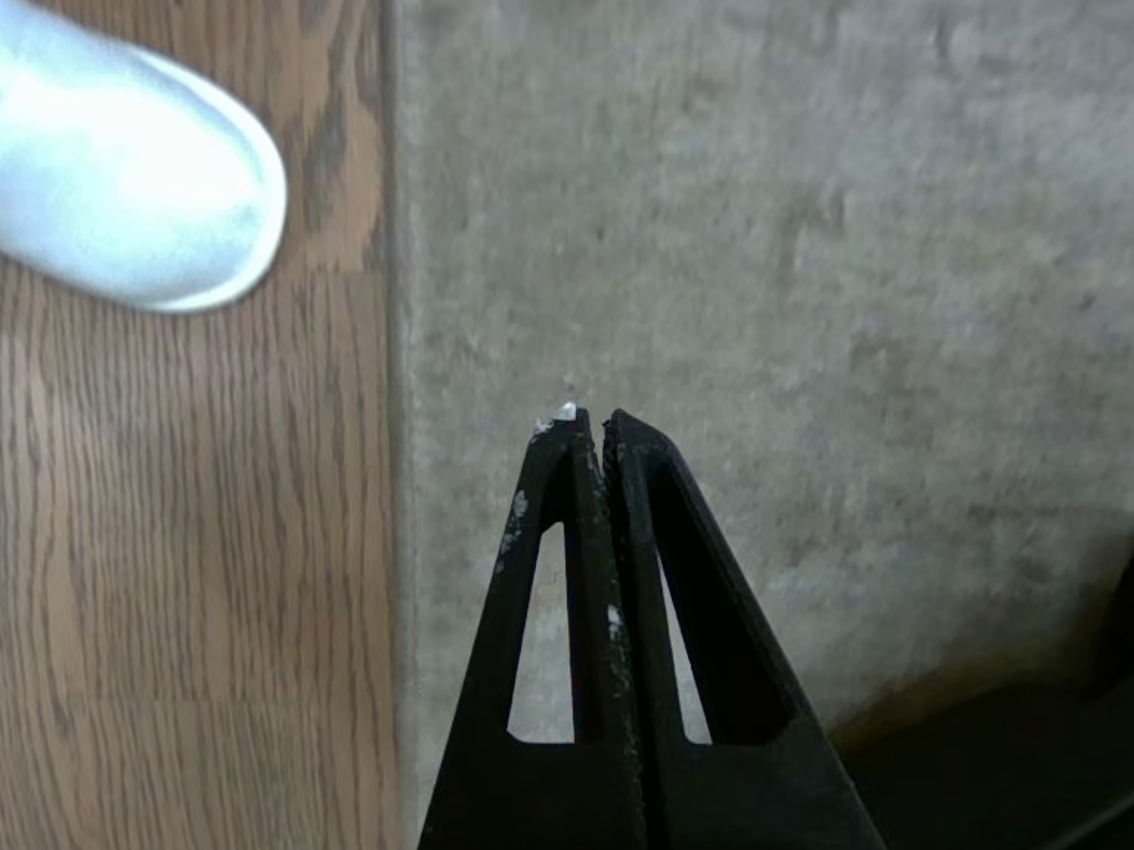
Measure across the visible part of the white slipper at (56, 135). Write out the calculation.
Real size ≈ 10.5 cm
Edge pixels: (2, 252), (104, 35)
Size in the image = √((104 - 2)² + (252 - 35)²) = 240 px
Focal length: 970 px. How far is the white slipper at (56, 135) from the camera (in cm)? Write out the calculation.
Depth = focal length · real size / size in the image = 970 · 10.5 / 240 = 42.4 cm
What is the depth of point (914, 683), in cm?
50.9
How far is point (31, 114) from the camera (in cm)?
38.8
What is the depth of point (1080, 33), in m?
0.428
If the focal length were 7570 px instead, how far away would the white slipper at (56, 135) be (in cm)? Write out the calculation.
Depth = focal length · real size / size in the image = 7570 · 10.5 / 240 = 331.2 cm
